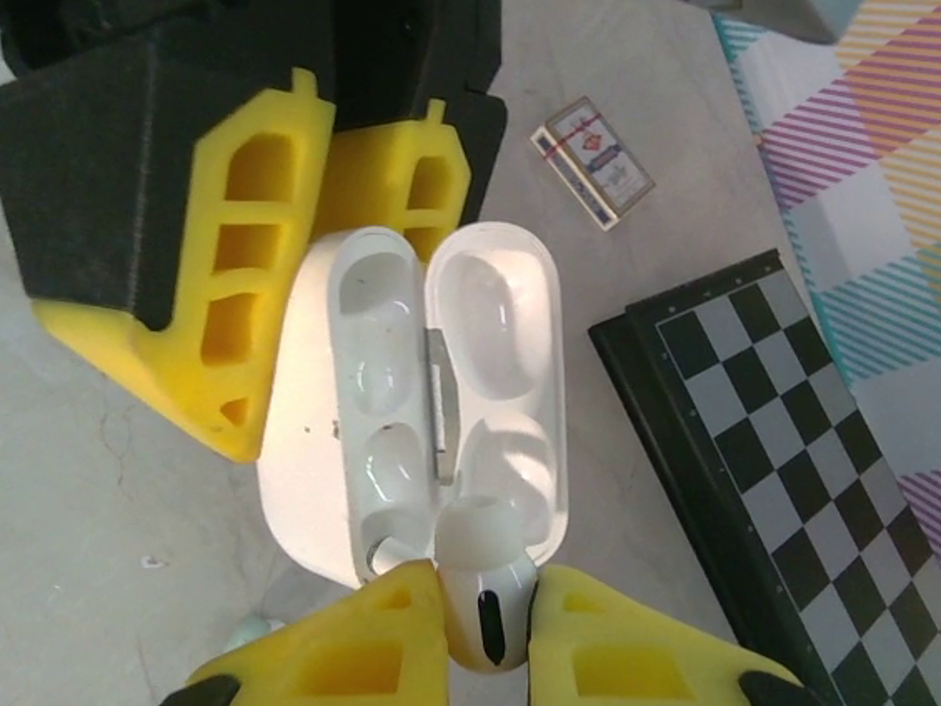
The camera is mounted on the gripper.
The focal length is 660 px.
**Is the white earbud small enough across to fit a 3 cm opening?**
Yes.

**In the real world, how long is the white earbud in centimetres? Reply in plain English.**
2.3 cm, roughly.

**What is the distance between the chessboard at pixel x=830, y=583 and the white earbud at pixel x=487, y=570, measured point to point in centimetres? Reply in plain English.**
I'd say 42.4 cm.

